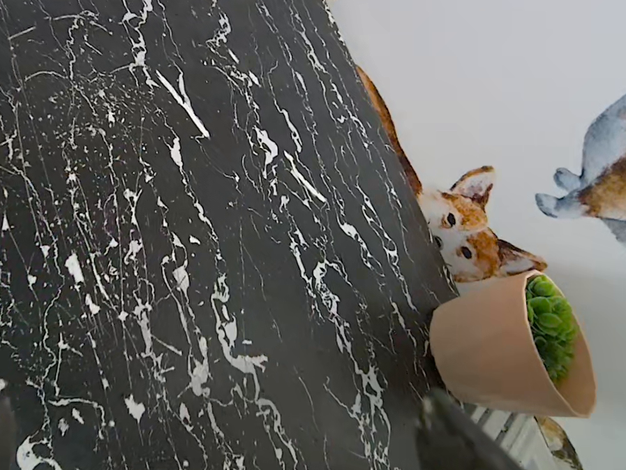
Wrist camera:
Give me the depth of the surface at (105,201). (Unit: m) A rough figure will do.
0.35
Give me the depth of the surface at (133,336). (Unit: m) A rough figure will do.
0.34
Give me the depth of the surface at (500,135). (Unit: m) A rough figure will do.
0.68
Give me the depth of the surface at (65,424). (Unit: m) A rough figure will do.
0.30
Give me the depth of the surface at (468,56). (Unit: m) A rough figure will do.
0.68
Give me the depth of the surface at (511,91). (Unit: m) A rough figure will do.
0.66
